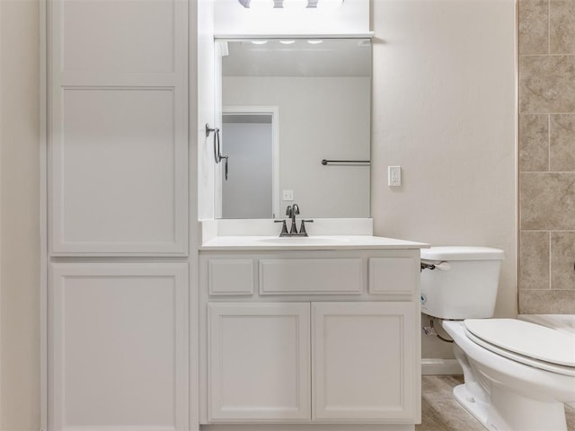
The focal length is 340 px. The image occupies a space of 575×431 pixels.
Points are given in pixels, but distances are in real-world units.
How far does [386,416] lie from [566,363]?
636 millimetres

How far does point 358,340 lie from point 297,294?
29cm

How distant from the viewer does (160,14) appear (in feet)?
4.27

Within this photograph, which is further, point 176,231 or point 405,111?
point 405,111

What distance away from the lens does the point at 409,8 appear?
188 cm

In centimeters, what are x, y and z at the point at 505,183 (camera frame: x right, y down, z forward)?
(120, -18, 187)

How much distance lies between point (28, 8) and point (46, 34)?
89 millimetres

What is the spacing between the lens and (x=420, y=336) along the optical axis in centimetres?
130

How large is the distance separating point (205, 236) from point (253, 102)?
86 centimetres

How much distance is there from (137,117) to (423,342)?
1.83 metres

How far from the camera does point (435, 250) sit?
1671 millimetres

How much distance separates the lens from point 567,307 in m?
1.85

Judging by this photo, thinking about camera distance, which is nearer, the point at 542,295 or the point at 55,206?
the point at 55,206

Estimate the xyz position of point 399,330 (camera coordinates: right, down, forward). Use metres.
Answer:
(0.43, 0.44, 1.31)

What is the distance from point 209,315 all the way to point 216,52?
1395mm

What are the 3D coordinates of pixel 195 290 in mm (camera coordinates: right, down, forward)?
(-352, 286, 1303)

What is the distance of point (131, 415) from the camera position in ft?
4.24

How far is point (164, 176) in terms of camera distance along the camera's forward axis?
4.28 feet

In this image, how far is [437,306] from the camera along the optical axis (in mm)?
1661

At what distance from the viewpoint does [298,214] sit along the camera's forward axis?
1871 mm

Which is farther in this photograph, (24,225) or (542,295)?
(542,295)
